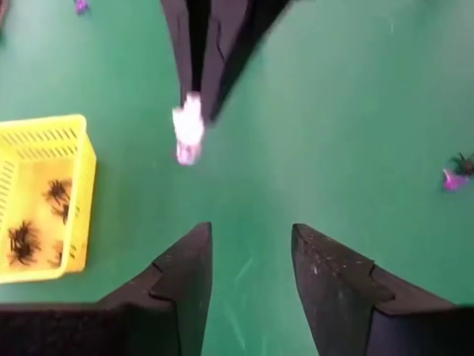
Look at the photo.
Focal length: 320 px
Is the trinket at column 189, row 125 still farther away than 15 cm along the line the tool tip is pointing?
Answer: No
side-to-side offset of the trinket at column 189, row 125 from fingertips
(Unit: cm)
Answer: left 2.8
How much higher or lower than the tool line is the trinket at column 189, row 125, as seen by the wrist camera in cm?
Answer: up 2.6
